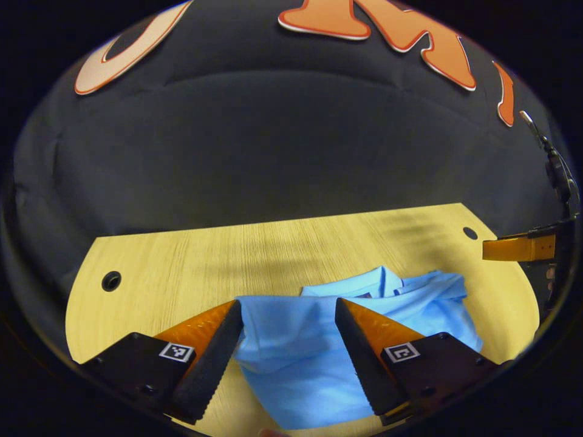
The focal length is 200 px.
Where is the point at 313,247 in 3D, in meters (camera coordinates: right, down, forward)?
(0.039, 0.058, 0.337)

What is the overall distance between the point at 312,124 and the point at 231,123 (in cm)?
10.7

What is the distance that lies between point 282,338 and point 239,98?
335mm

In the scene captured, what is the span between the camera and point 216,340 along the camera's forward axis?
8.0cm

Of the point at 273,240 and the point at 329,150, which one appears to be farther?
the point at 273,240

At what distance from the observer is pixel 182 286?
0.257m

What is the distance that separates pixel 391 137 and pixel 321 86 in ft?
0.498

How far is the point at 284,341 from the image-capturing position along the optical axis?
18.8 cm

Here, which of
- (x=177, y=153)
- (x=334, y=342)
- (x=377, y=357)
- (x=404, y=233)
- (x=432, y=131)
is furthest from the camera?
(x=404, y=233)

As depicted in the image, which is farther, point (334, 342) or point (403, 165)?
point (403, 165)

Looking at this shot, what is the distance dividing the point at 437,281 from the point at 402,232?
15.1 cm

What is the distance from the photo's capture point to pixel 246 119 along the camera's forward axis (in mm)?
215

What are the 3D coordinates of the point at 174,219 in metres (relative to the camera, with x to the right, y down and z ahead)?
(-0.218, 0.001, 0.316)

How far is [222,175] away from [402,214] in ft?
1.309

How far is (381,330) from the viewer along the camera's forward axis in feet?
0.282

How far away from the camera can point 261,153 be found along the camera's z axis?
25.8cm

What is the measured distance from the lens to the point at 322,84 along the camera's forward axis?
190mm

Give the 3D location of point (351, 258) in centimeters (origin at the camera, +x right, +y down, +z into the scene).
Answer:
(10.2, 7.8, 31.4)

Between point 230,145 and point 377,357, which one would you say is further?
point 230,145

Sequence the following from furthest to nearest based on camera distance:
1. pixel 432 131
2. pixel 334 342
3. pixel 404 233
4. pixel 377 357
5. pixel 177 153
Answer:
pixel 404 233 > pixel 432 131 > pixel 177 153 > pixel 334 342 > pixel 377 357

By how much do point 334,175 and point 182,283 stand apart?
1.057 feet

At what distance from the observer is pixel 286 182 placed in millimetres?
307

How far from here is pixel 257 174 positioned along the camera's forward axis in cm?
28.4
